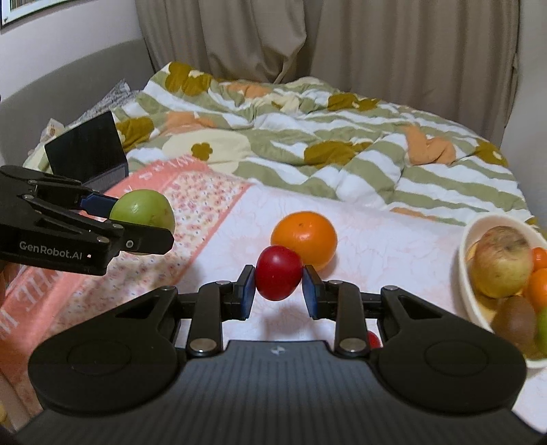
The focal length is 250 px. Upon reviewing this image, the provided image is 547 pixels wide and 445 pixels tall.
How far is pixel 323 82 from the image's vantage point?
1199 mm

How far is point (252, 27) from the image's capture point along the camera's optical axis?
3.480 ft

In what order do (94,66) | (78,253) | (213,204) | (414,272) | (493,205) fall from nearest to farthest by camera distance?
(78,253)
(414,272)
(213,204)
(493,205)
(94,66)

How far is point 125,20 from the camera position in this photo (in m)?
1.04

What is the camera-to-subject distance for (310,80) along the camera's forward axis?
1.17m

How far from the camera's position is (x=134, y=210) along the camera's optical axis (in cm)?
15.7

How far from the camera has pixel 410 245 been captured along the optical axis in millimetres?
250

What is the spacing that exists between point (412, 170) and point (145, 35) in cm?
167.4

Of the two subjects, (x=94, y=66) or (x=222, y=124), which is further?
(x=94, y=66)

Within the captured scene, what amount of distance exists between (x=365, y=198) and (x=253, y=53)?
1.05 metres

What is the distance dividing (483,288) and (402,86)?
1243 mm

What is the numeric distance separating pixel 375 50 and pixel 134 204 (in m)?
1.31

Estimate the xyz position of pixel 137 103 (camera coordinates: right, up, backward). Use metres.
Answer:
(-0.611, 0.470, -0.930)

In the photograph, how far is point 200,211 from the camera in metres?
0.30

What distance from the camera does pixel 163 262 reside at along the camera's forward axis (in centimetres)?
24.6

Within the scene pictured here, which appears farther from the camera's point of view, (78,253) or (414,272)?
(414,272)

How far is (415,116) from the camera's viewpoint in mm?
956

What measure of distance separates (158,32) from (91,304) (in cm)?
164.4

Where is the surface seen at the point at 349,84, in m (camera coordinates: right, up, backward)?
(0.393, 0.679, -1.222)

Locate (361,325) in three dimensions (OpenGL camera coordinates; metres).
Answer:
(0.025, -0.034, -0.066)

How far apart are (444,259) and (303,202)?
0.592 ft

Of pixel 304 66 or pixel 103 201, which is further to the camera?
pixel 304 66

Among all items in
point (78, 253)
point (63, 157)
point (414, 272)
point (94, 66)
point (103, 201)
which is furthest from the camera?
point (94, 66)
